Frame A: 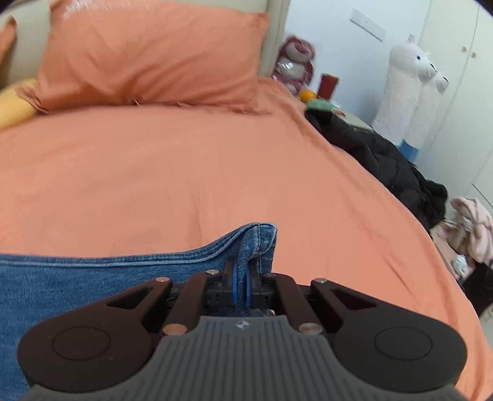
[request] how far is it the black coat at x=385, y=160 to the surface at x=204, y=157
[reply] About 62.7 cm.
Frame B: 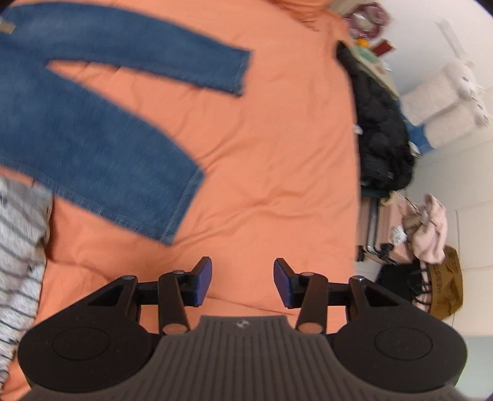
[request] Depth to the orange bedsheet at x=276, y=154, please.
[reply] About 46.1 cm.
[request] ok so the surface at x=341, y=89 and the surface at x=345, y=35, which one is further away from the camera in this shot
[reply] The surface at x=345, y=35.
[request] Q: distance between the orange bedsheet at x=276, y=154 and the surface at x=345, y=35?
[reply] About 89.4 cm.
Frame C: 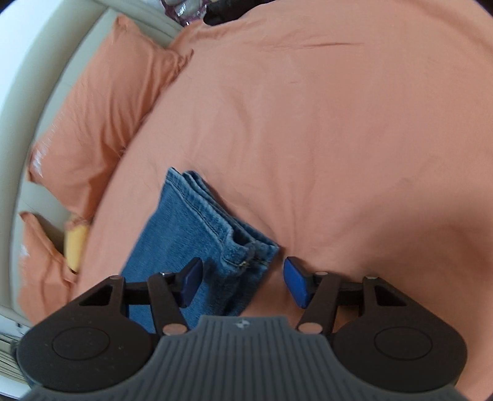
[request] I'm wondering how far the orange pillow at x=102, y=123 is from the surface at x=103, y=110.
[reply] About 4.0 cm.
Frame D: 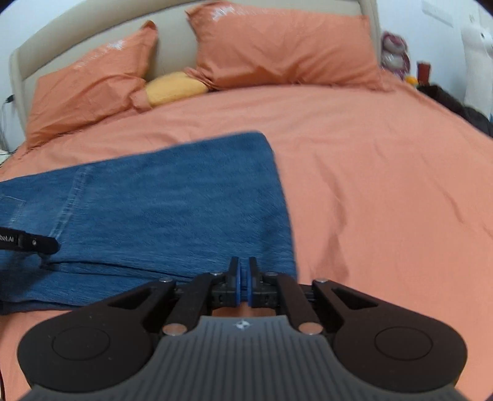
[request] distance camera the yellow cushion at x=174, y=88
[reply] About 63.0 cm.
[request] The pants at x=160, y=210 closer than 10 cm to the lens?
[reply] No.
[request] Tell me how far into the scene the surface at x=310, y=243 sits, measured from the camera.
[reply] About 21.5 cm.
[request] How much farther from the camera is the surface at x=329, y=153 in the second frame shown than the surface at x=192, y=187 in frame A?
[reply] 23.0 cm.
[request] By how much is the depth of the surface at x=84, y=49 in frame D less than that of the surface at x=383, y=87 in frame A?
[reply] 44.7 cm.
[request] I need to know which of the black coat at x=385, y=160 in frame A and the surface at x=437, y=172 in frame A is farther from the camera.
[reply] The surface at x=437, y=172 in frame A.
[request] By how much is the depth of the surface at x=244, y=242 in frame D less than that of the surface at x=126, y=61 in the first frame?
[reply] 18.4 cm.
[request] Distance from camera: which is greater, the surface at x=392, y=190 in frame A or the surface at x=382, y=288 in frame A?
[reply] The surface at x=392, y=190 in frame A.
